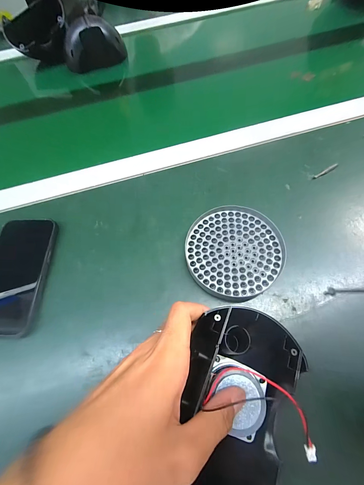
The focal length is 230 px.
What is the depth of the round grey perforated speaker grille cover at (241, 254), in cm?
27.9
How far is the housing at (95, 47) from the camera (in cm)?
46.9
